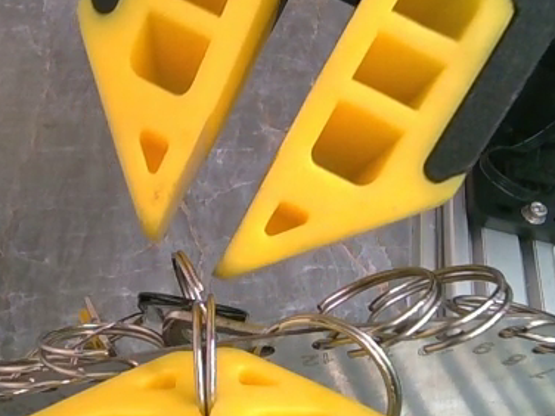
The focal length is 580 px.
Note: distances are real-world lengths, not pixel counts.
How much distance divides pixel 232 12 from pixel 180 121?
0.059 ft

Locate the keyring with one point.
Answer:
[427,304]

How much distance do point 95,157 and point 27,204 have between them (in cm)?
5.1

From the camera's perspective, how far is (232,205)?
34.1cm

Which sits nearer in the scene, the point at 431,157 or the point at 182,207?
the point at 431,157

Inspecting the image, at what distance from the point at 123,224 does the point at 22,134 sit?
0.093 meters

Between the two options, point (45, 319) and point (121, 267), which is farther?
point (121, 267)

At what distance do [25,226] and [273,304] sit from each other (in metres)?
0.141

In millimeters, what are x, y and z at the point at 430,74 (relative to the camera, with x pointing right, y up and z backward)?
(22, 20, -88)

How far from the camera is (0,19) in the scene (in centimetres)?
40.1

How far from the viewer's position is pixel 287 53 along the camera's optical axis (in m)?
0.432

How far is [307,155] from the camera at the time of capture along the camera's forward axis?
8.7 cm

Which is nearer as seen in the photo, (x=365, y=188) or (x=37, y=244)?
(x=365, y=188)

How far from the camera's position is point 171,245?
12.50 inches

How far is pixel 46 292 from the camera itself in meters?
0.287

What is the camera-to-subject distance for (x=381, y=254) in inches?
13.42

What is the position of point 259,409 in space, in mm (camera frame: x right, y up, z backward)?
(-2, -25, -74)

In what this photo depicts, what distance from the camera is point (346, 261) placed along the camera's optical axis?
0.333 metres
